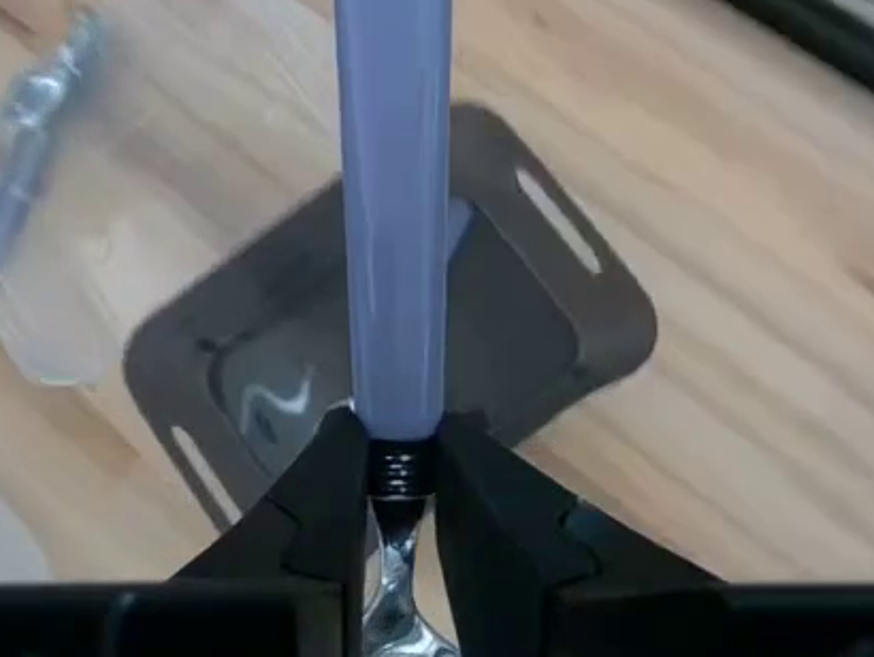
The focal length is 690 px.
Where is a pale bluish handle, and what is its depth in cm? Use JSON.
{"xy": [397, 114], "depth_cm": 8.7}
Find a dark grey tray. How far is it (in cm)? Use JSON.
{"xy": [235, 357], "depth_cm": 37.1}
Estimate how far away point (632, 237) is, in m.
0.36
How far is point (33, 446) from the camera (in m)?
0.38
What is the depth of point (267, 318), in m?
0.37
